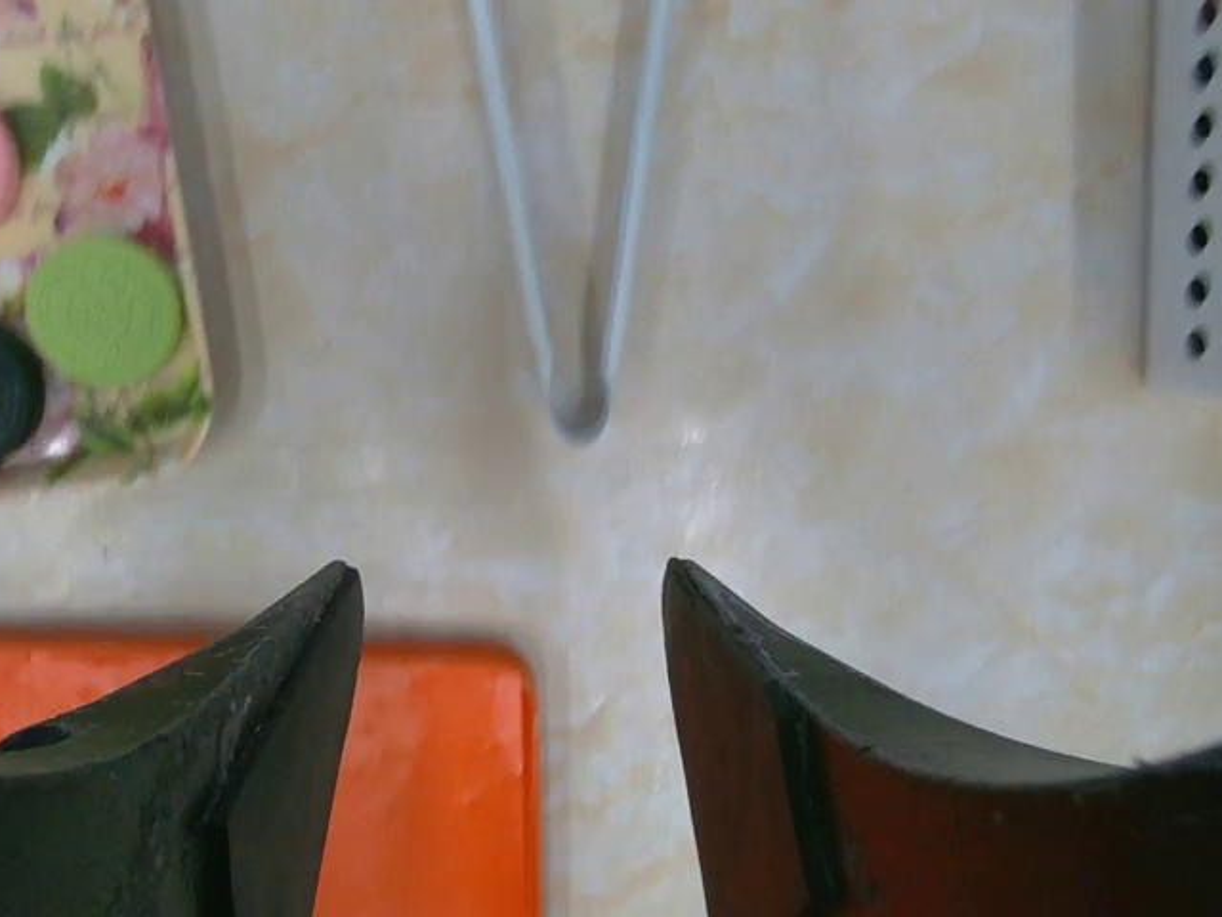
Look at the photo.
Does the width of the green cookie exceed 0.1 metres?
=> No
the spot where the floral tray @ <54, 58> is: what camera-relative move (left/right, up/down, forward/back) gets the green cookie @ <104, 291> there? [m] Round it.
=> 0.01 metres left; 0.07 metres up; 0.00 metres back
